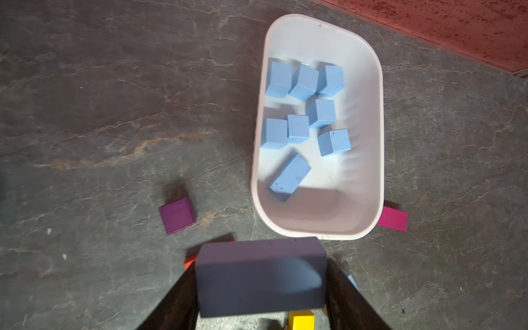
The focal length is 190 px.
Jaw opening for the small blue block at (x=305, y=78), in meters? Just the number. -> 0.034
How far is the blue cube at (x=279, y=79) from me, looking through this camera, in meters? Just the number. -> 0.245
